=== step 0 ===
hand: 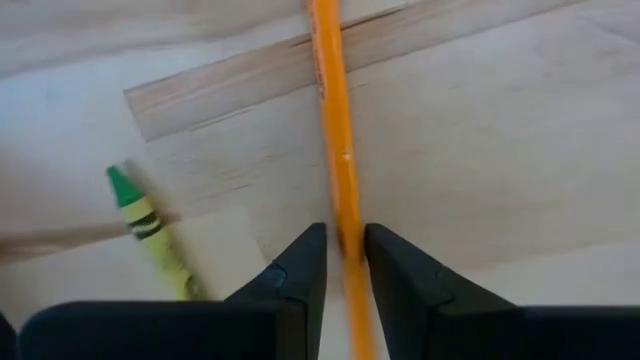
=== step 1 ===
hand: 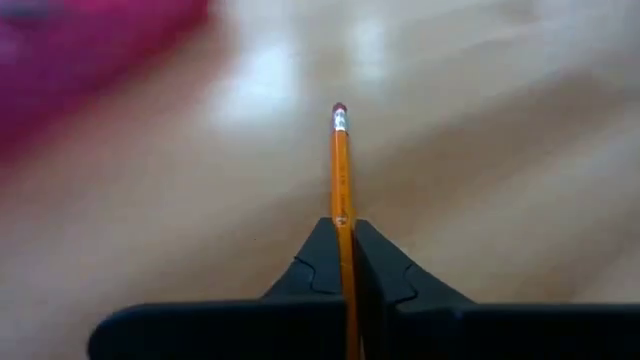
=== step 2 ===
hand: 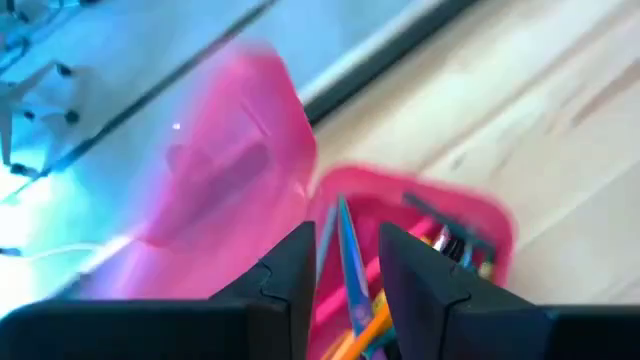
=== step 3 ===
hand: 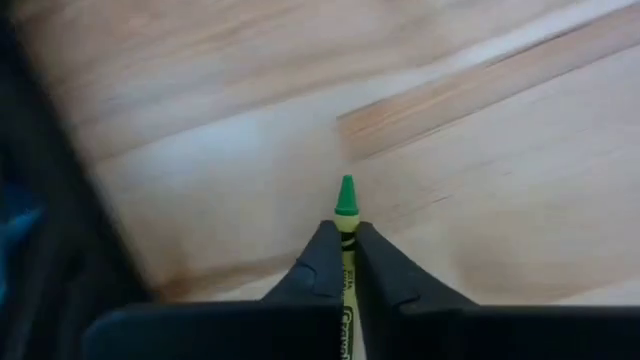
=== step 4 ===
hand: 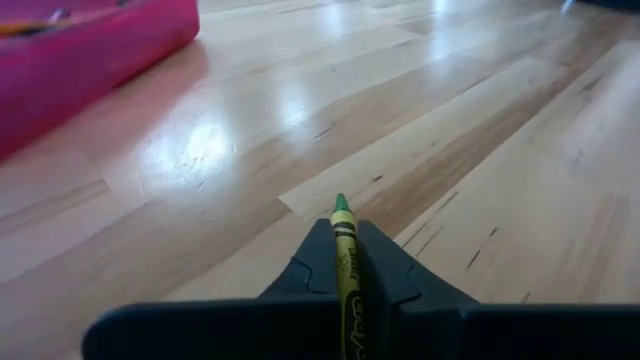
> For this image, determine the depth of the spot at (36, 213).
144 millimetres
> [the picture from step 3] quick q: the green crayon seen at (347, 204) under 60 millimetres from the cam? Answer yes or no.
no
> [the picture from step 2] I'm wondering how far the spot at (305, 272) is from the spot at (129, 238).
299 millimetres
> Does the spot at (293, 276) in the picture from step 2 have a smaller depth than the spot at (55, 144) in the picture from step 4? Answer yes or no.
yes
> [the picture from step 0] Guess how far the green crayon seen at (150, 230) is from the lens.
92 millimetres
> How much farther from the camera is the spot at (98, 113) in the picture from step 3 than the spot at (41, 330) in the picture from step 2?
66 millimetres
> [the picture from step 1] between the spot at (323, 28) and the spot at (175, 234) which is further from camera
the spot at (323, 28)
